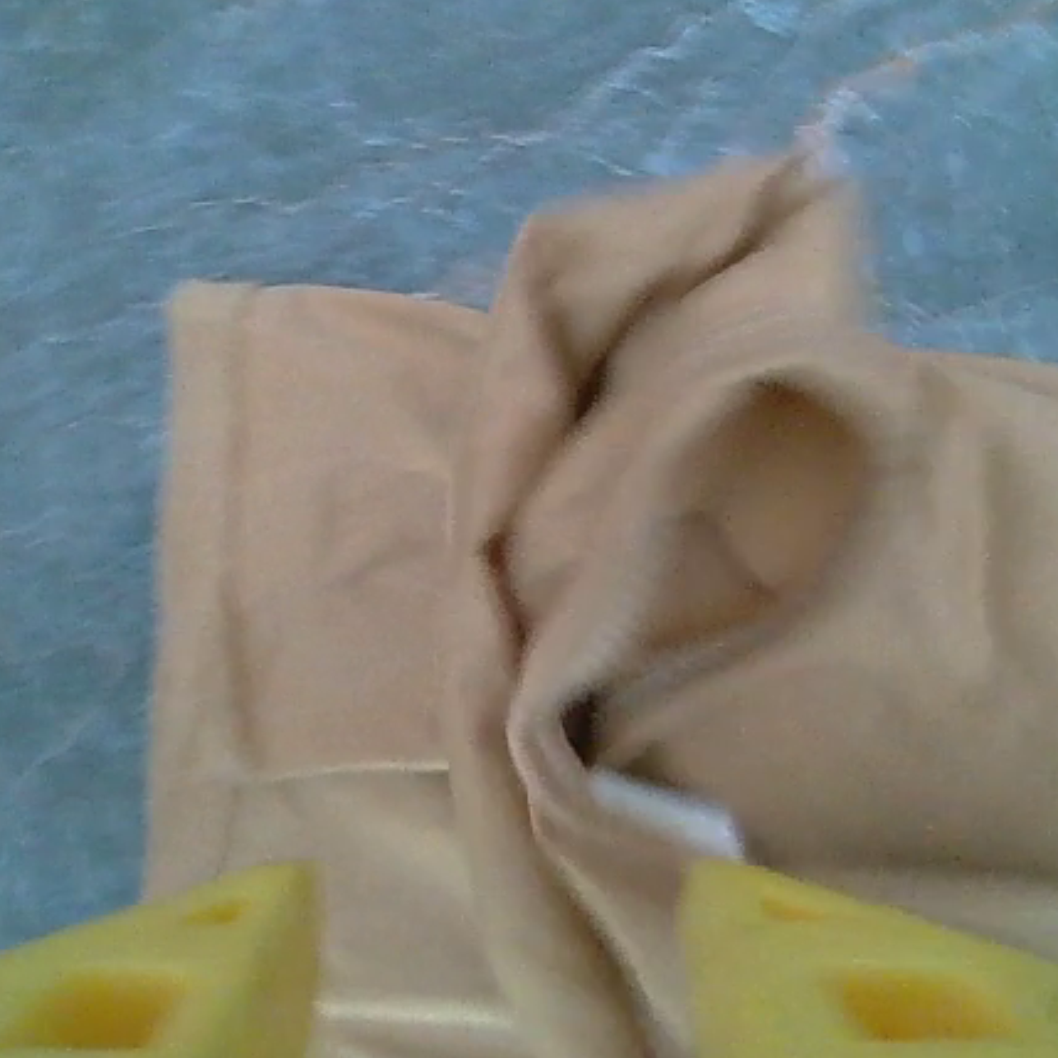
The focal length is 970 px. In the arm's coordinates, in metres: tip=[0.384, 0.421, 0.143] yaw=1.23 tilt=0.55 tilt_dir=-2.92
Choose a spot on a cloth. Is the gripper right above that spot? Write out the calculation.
Cloth: at (923, 610)
Where the gripper would land: (662, 724)
Gap right in the picture ≈ 0.047 m
Gap up in the picture ≈ 0.023 m
Picture right, in the arm's axes = (cos(yaw), sin(yaw)) = (cos(1.23), sin(1.23)) = (0.334, 0.942)
Picture up, in the arm's axes = (-sin(yaw), cos(yaw)) = (-0.942, 0.334)
Move = gap right × picture right + gap up × picture up = 0.047 × (0.334, 0.942) + 0.023 × (-0.942, 0.334) = (-0.006, 0.052) m
Target = tip + move = (0.384, 0.421) + (-0.006, 0.052) = (0.378, 0.473) m
Length of the move = √((-0.006)² + 0.052²) = 0.052 m
Lined up (within 0.02 m)? 0.052 ≥ 0.02, so no
